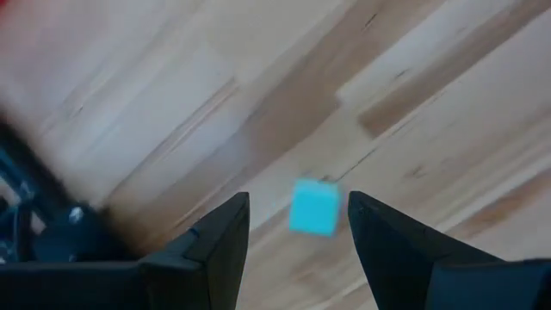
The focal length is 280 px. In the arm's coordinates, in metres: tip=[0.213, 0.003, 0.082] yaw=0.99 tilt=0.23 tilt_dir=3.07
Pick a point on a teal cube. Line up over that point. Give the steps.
Teal cube: pixel (314, 207)
Going straight down, the gripper lands at: (306, 164)
Offset right in the image ≈ 0.006 m
Offset up in the image ≈ -0.024 m
Image right, in the arm's axes = (cos(yaw), sin(yaw)) = (cos(0.99), sin(0.99)) = (0.549, 0.836)
Image up, in the arm's axes = (-sin(yaw), cos(yaw)) = (-0.836, 0.549)
Move = offset right * image right + offset up * image up = 0.006 * (0.549, 0.836) + (-0.024) * (-0.836, 0.549) = (0.023, -0.008) m
New position = tip + move = (0.213, 0.003) + (0.023, -0.008) = (0.236, -0.005) m
Distance to move = sqrt(0.023^2 + (-0.008)^2) = 0.024 m
Lined up before the move (within 0.02 m)? 0.024 >= 0.02, so no
